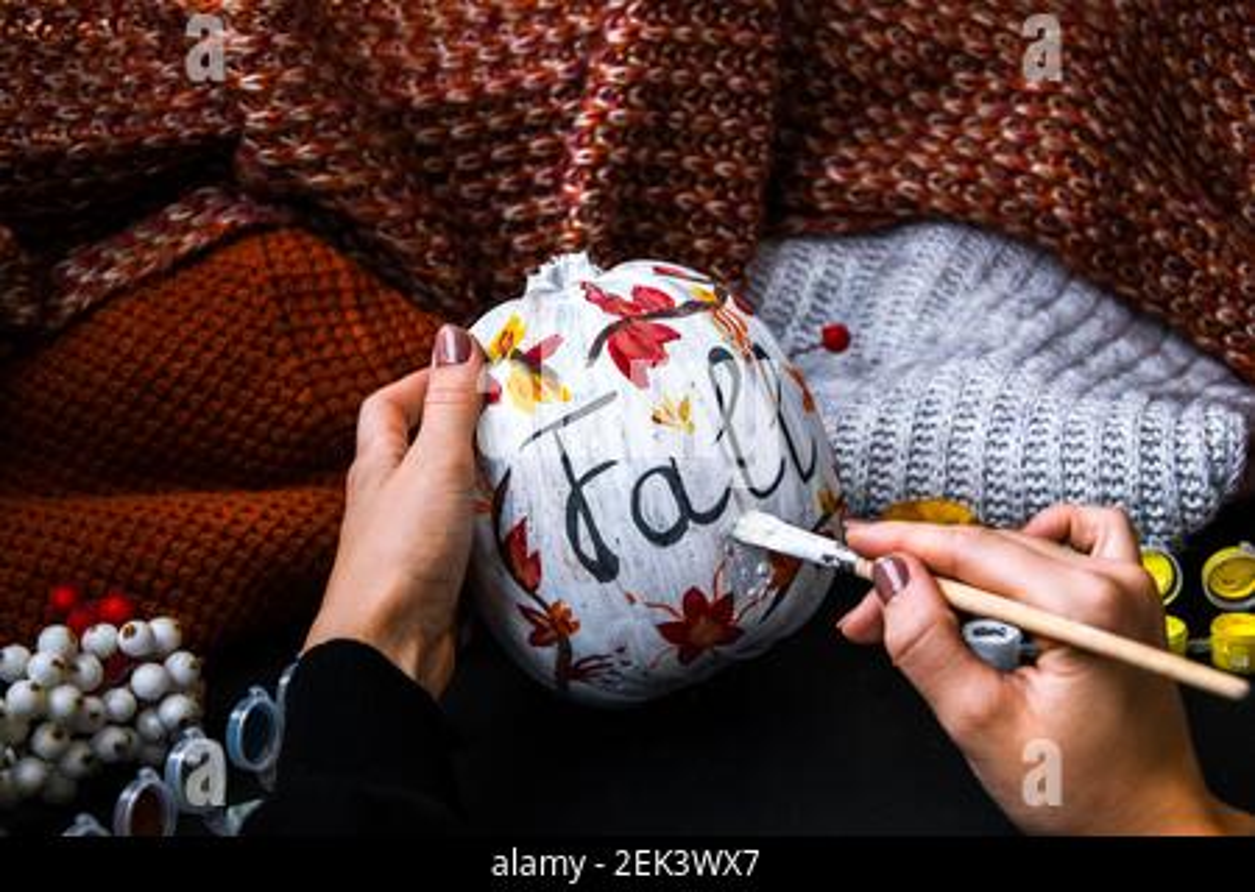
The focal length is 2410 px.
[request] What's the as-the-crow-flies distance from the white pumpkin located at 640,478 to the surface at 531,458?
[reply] 4.0 cm
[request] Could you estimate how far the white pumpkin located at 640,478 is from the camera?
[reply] 85.7 cm
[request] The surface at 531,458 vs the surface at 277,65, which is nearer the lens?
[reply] The surface at 531,458
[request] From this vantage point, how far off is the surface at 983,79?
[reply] 109.1 cm
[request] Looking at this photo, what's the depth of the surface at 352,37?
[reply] 104.7 cm
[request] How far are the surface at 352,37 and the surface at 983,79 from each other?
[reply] 28.4 cm
